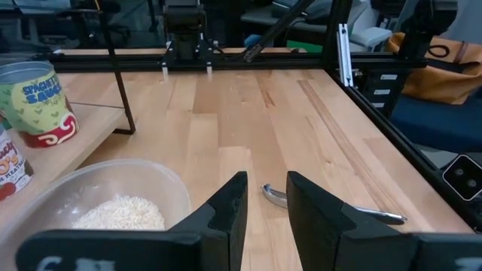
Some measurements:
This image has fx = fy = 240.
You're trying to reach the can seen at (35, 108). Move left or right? The can seen at (35, 108)? left.
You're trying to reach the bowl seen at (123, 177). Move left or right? The bowl seen at (123, 177)? left.
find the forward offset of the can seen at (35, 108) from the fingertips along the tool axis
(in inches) 6.3 inches more.
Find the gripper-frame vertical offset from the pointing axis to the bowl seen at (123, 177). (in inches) Shift 3.1 inches down.
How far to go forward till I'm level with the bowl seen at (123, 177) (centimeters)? Around 14.5 centimeters to go.
